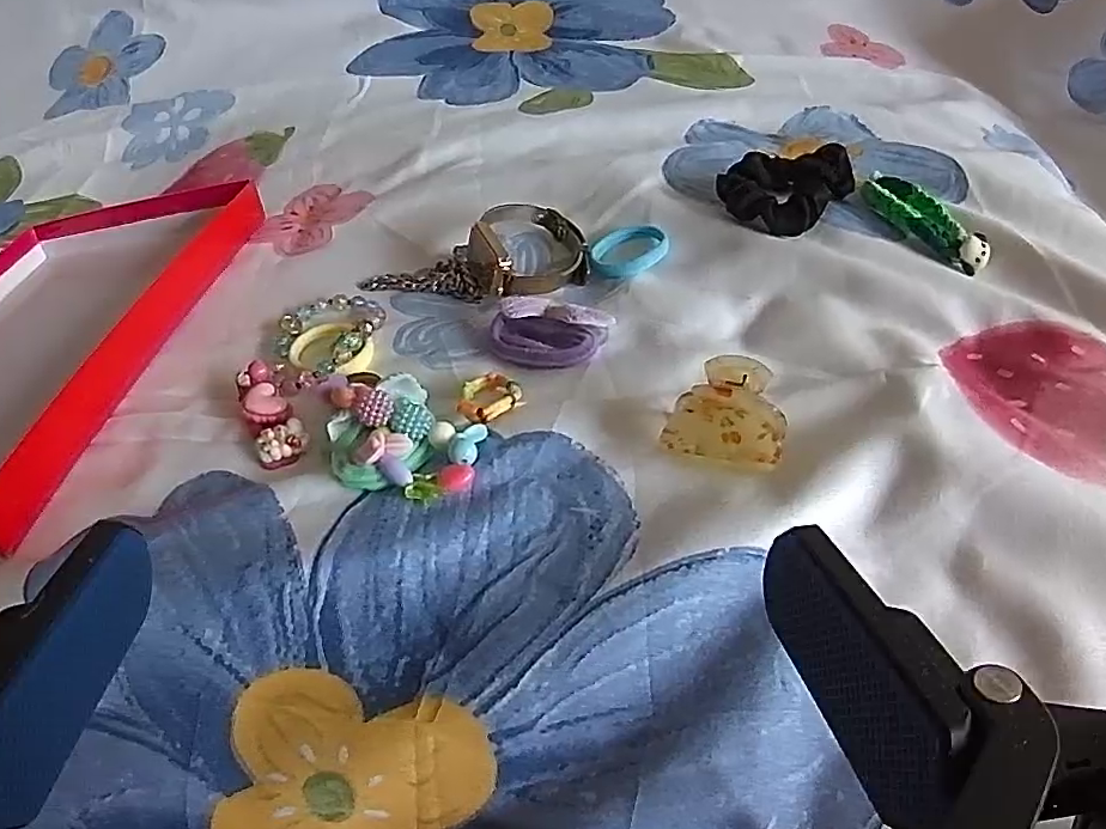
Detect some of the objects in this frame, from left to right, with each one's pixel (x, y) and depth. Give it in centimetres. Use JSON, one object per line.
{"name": "wristwatch", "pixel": [479, 269], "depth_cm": 35.1}
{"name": "colorful beaded bracelet", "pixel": [484, 398], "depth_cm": 28.2}
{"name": "purple hair tie", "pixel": [533, 331], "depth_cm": 31.0}
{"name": "light blue wristband", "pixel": [629, 251], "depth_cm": 35.9}
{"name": "yellow hair claw clip", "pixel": [725, 419], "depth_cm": 22.9}
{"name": "black scrunchie", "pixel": [773, 195], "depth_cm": 34.2}
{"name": "green hair clip", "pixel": [912, 212], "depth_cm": 32.0}

